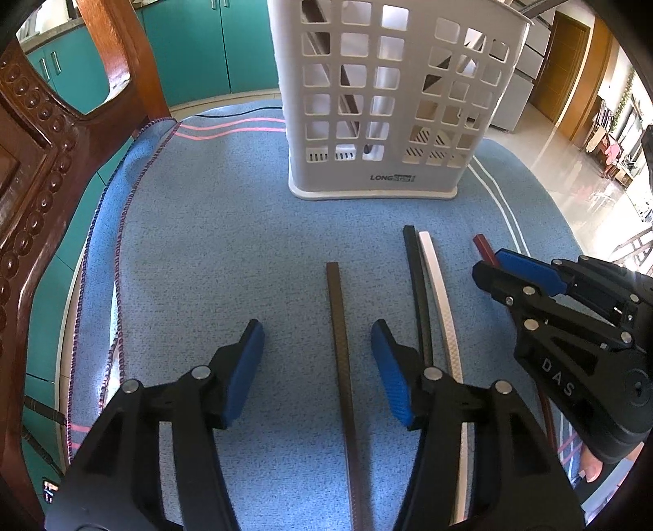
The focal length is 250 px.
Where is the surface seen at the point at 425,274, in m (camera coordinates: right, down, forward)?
(0.064, 0.007, 0.137)

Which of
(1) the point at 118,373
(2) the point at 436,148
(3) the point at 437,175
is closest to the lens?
(1) the point at 118,373

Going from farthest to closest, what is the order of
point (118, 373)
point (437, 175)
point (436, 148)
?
point (437, 175), point (436, 148), point (118, 373)

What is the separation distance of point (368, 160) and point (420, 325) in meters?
0.101

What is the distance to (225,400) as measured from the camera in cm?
6.2

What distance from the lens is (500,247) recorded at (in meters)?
0.145

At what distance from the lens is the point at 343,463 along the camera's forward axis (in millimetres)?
87

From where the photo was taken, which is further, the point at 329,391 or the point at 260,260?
the point at 260,260

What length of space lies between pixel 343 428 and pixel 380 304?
0.066m

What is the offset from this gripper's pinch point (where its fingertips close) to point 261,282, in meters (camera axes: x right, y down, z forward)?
(-0.029, -0.024, 0.003)

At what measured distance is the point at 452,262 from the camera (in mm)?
140

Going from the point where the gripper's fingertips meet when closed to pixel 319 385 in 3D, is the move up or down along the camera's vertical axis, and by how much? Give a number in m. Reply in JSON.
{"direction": "down", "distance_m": 0.022}

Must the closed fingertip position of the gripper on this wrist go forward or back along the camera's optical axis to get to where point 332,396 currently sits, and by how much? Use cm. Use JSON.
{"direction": "back", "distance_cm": 2.6}

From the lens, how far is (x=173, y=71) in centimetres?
87.1

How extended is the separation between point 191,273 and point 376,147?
0.131 meters

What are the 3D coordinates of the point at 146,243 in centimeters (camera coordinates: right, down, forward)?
(-10.6, -1.2, 13.1)

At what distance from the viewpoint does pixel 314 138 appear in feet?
0.422

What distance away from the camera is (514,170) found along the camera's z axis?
187 mm

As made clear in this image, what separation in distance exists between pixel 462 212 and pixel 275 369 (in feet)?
0.532

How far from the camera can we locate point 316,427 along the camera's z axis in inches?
3.81

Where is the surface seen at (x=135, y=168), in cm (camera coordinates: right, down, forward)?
(-13.7, -7.1, 14.4)

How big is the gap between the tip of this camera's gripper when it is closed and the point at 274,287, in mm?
31

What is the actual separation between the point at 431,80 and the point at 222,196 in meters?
0.151

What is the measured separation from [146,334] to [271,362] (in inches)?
2.82

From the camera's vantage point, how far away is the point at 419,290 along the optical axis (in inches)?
5.06

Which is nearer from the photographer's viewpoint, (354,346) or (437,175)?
(354,346)

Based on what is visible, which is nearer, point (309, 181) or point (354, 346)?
point (354, 346)
